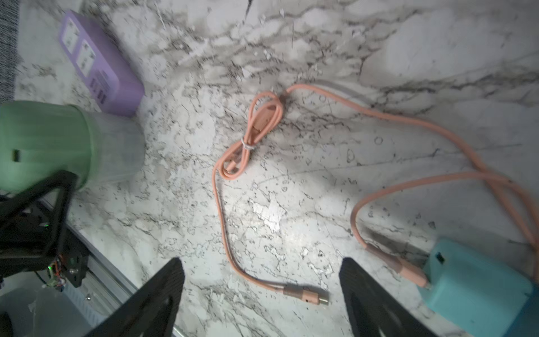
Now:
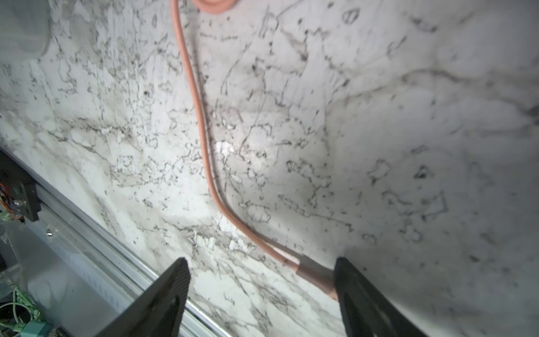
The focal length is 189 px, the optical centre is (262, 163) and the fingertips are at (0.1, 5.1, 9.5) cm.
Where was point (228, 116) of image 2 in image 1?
[236, 221]
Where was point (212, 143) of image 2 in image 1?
[226, 234]
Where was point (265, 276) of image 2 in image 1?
[255, 321]
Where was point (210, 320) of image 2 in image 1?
out of view
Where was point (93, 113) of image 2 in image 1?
[156, 211]
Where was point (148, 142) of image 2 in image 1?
[189, 231]
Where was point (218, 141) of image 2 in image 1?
[230, 233]
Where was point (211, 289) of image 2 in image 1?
[219, 336]
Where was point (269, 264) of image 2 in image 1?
[257, 311]
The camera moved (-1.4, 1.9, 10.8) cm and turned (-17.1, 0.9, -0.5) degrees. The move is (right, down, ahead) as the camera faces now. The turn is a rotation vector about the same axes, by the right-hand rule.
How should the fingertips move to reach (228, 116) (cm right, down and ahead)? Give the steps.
In image 1: (236, 221)
Lens distortion: small, but non-square pixels can throw off triangulation
Estimated depth ≈ 10.0 cm
Right of the camera ≈ -1.8 cm
Down from the camera ≈ -2.3 cm
Offset = (right, down, depth) − fingertips = (-1.8, -2.3, 10.0) − (0.1, 5.1, 9.5) = (-1.9, -7.4, 0.5) cm
If I closed now, would that point be between the fingertips? no
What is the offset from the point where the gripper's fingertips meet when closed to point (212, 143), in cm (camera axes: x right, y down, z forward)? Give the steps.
In image 1: (226, 234)
Lens distortion: small, but non-square pixels can throw off triangulation
Estimated depth ≈ 10.9 cm
Right of the camera = (x − centre x) × depth / focal length = (212 − 262) × 10.9 / 189 = -2.9 cm
Down from the camera = (y − centre y) × depth / focal length = (143 − 163) × 10.9 / 189 = -1.2 cm
Offset = (right, down, depth) − fingertips = (-2.9, -1.2, 10.9) − (0.1, 5.1, 9.5) = (-3.0, -6.3, 1.4) cm
If I closed now, would that point be between the fingertips? no
